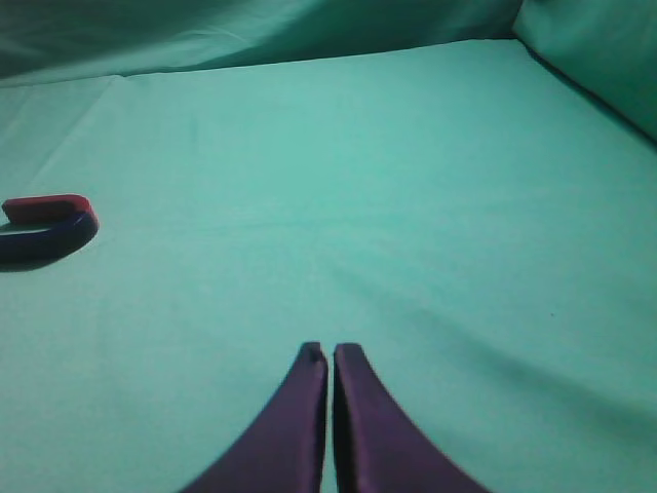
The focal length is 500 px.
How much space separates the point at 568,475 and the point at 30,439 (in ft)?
0.883

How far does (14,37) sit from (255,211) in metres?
0.496

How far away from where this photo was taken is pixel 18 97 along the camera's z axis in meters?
0.651

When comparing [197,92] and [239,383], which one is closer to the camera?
[239,383]

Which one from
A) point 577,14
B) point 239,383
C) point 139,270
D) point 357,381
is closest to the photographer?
point 357,381

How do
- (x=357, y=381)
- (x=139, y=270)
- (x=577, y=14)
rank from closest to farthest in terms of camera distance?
(x=357, y=381), (x=139, y=270), (x=577, y=14)

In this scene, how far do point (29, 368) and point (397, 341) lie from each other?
22.1 centimetres

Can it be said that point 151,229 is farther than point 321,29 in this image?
No

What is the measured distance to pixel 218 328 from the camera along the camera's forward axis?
0.317m

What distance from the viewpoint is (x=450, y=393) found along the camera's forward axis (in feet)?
0.883

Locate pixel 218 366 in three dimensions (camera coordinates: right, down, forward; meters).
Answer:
(-0.066, 0.081, 0.295)

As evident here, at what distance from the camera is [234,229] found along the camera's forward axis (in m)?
0.396

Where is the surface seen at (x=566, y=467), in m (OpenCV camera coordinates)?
(0.109, 0.111, 0.235)

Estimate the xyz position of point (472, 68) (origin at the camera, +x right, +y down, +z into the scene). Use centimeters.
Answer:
(16.6, -18.7, 59.4)

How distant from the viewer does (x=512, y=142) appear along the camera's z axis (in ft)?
1.511

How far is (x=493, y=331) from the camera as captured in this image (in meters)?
0.299

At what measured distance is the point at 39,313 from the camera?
1.115ft

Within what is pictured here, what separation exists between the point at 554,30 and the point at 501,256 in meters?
0.343

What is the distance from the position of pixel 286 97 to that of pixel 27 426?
0.417 m

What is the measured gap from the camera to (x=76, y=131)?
55.8 cm

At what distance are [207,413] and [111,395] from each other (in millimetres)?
59

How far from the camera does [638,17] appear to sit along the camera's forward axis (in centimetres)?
43.6

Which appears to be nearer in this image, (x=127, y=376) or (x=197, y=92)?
(x=127, y=376)
